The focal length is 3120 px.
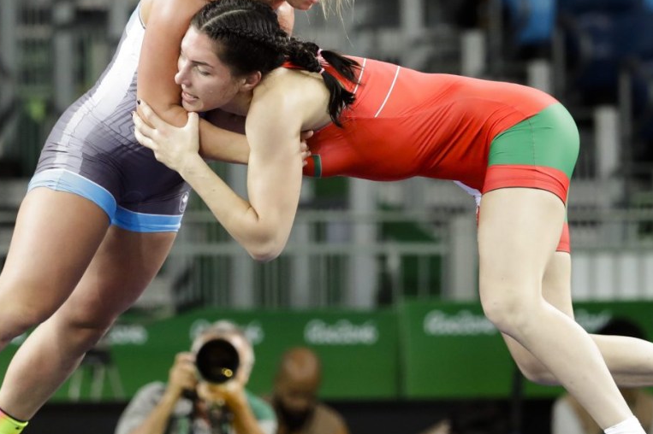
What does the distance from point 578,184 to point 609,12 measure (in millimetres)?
3498

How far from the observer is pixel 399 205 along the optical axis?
1639cm

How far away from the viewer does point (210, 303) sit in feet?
46.0

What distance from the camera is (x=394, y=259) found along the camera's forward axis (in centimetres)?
1378

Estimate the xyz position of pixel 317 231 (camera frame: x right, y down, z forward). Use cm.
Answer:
(-4, 7, 1439)

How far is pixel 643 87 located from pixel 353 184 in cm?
402

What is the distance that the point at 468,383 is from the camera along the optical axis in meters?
13.1

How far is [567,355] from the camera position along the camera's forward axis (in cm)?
730

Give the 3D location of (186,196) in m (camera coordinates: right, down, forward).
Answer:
(-0.36, -0.05, 8.05)

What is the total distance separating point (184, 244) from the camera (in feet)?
45.1

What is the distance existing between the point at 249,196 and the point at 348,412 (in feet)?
19.6

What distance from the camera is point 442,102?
7529 millimetres

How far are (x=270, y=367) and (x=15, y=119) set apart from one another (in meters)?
3.51

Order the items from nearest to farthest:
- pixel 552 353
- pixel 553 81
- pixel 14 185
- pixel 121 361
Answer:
pixel 552 353 < pixel 121 361 < pixel 14 185 < pixel 553 81

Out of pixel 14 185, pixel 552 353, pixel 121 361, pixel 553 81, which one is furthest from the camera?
pixel 553 81

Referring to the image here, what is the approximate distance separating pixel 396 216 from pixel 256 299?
42.7 inches

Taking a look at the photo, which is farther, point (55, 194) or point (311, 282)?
point (311, 282)

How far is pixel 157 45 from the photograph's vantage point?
7.22 metres

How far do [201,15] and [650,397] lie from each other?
5524 mm

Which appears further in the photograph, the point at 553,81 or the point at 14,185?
the point at 553,81

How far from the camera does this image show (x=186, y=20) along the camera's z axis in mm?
7209

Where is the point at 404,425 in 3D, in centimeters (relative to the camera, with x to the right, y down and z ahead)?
(32, 87, 1300)
